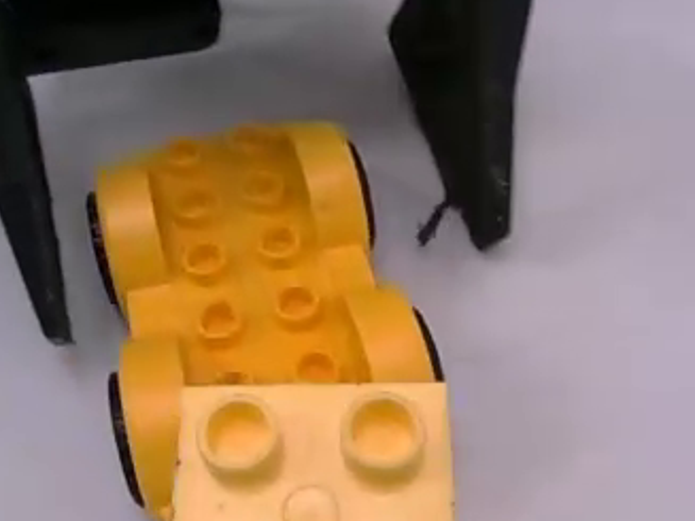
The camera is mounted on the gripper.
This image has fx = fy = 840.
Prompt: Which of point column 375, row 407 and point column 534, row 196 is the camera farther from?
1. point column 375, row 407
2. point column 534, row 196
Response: 2

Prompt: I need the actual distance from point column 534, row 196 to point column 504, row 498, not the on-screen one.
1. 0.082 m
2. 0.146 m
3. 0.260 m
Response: 1

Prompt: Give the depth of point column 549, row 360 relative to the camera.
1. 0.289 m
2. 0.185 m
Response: 2

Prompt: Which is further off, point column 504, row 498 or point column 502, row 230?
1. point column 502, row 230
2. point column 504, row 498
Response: 1

